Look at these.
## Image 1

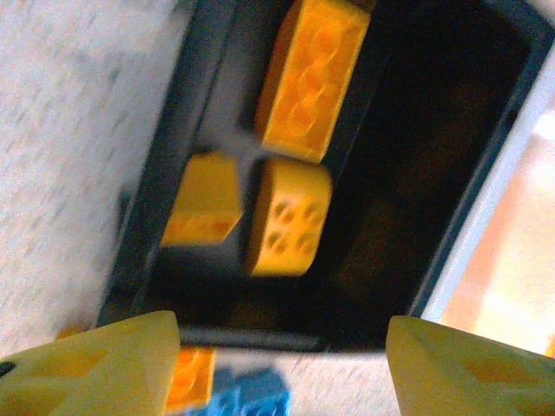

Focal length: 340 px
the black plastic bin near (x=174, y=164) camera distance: 8.3 centimeters
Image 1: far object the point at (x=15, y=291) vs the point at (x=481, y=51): the point at (x=15, y=291)
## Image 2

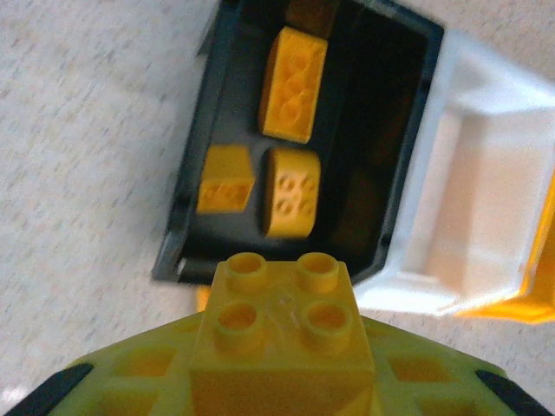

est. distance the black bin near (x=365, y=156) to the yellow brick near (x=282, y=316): 16.9 centimeters
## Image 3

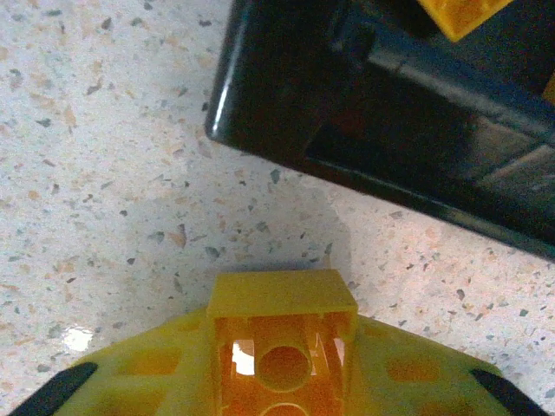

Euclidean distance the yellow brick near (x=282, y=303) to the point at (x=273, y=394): 2.8 centimeters
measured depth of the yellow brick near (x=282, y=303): 7.5 centimeters
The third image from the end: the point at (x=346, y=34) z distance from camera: 14.4 centimeters
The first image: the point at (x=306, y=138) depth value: 15.5 centimeters
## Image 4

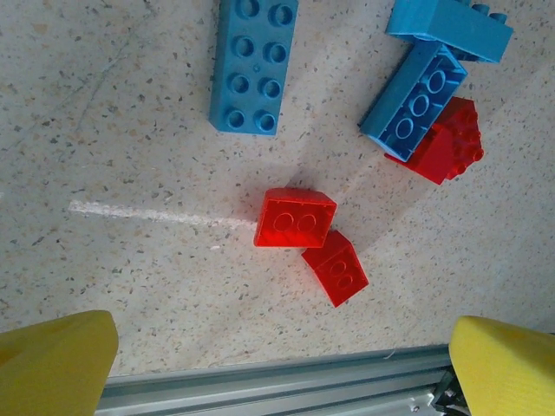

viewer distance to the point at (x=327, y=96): 20.0 centimeters
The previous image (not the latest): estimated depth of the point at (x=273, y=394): 8.5 centimeters
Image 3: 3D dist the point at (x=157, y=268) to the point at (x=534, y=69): 11.0 centimeters
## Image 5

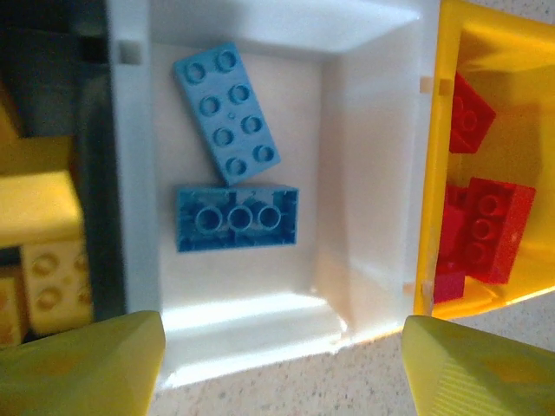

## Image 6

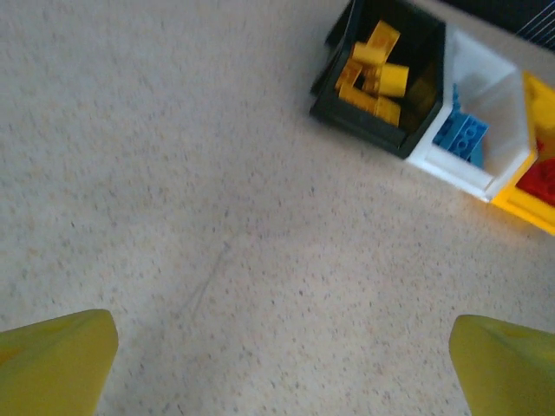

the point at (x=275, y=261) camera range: 30.3 centimeters
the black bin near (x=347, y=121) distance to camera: 34.9 centimeters
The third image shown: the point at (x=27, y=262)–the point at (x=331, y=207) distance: 7.8 centimeters
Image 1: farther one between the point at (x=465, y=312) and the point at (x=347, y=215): the point at (x=465, y=312)
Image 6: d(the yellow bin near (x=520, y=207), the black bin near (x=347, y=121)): 24.4 centimeters
